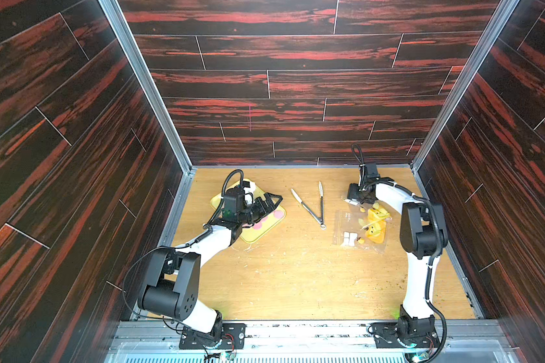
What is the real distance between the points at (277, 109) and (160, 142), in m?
0.519
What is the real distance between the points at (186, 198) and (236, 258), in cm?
40.4
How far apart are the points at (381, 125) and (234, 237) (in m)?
0.790
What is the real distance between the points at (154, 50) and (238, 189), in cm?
57.0
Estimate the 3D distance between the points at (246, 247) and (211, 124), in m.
0.543
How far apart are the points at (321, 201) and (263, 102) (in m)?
0.487
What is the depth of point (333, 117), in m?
1.001
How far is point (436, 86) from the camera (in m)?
0.919
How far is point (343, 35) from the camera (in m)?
0.769
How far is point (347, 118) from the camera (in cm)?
102.7
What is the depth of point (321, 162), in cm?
122.6
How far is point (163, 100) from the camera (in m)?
0.960
